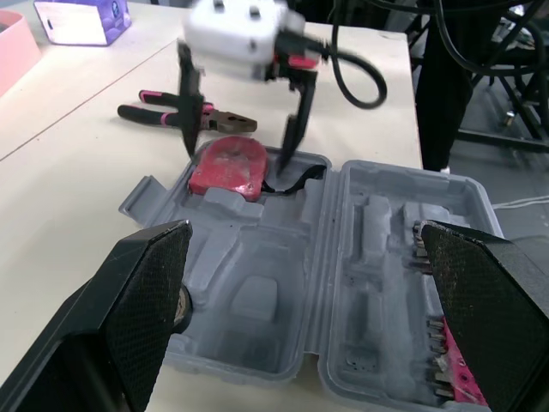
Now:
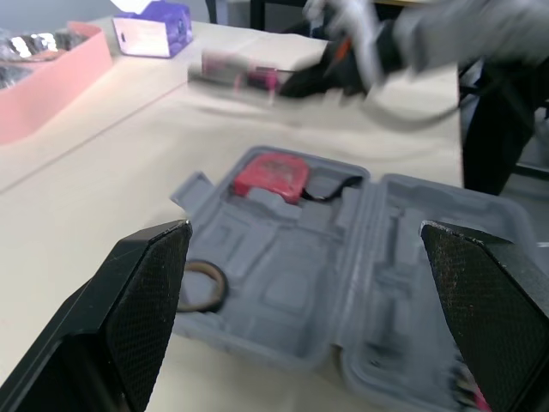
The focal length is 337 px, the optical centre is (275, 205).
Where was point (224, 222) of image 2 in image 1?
hidden
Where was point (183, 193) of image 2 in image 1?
[133, 202]
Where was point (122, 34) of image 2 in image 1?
[48, 21]
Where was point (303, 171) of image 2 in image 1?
[261, 164]
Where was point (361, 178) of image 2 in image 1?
[323, 168]
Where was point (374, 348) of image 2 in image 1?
[349, 349]
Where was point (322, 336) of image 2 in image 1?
[296, 345]
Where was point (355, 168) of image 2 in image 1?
[315, 157]
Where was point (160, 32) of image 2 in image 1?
[93, 16]
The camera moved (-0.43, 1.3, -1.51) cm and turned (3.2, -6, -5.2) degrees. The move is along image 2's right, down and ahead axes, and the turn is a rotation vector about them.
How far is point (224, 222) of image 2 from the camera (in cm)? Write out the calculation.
In image 1: hidden, so can't triangulate
Depth by eye ≈ 26.6 cm
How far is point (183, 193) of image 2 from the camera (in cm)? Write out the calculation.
In image 1: (133, 202)
Lens distortion: small
With the camera's turn undone = (133, 202) rotated by (-3.2, 6, 5.2) degrees = (173, 210)
Parallax in y = 210 - 193 = 17 px
Pixels from centre = 210 - 205 = 5 px
Depth = (focal length × move down - pixels from centre × move ahead) / parallax = (337 × 1.3 - 5 × (-1.51)) / 17 = (438.1 - (-7.55)) / 17 = 445.65 / 17 = 26.2 cm
